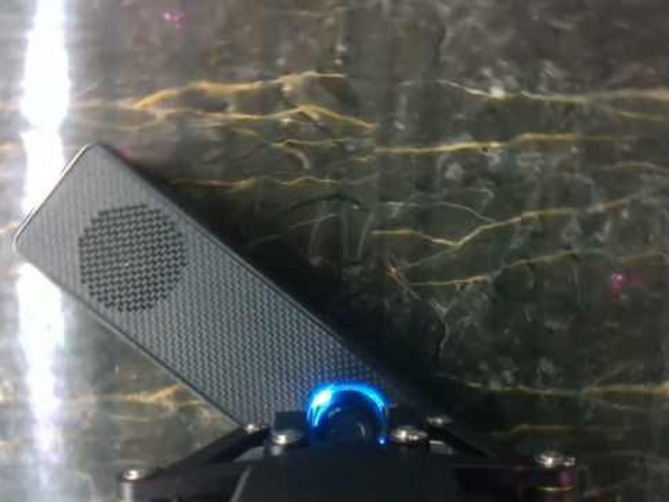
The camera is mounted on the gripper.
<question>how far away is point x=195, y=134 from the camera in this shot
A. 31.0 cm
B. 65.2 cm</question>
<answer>A.</answer>
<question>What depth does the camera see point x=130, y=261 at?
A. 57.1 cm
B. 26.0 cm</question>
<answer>B.</answer>
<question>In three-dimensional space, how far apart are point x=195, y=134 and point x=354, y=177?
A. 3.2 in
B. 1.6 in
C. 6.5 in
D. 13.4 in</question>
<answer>A.</answer>
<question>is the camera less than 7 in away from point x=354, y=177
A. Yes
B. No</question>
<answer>B.</answer>
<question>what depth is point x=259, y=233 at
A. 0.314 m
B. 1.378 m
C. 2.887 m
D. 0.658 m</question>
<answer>A.</answer>
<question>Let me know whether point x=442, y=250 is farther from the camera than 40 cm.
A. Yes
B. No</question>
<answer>B.</answer>
